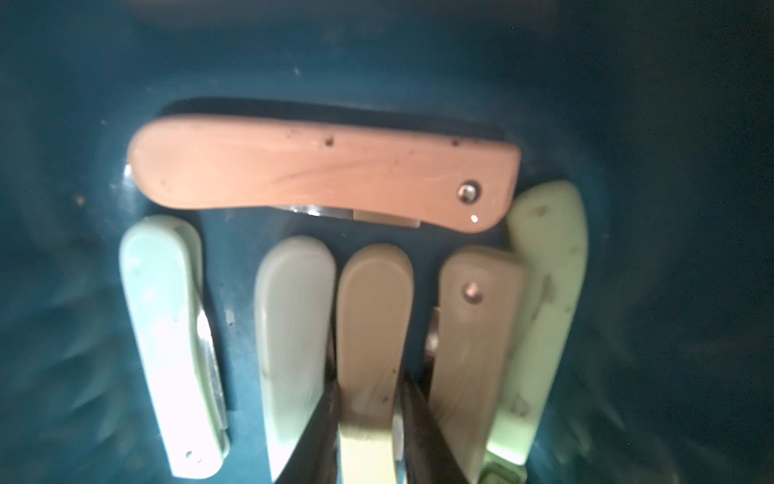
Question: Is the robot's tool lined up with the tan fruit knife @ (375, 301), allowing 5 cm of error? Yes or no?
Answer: yes

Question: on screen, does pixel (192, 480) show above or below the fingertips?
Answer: below

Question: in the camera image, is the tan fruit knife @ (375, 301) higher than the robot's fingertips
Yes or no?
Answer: yes

